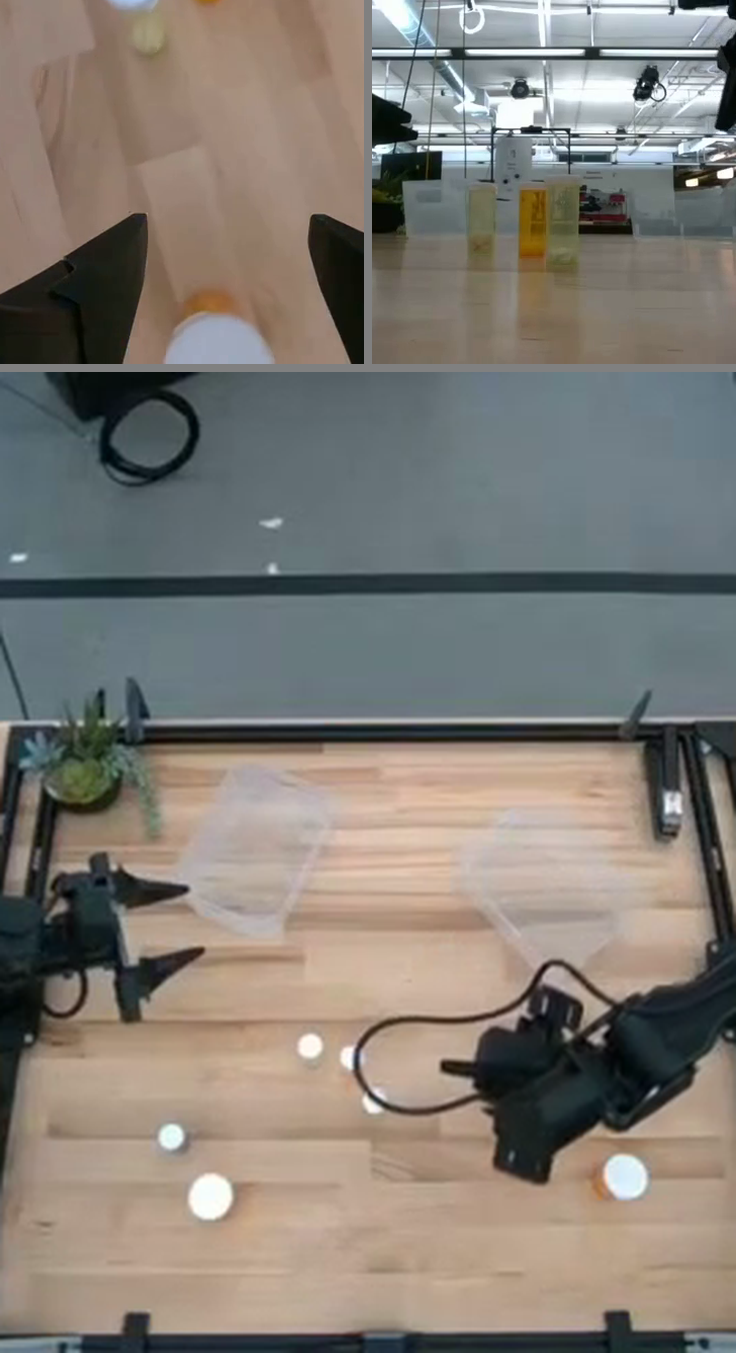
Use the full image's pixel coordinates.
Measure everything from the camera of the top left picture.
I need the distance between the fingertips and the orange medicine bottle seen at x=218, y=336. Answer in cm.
6.6
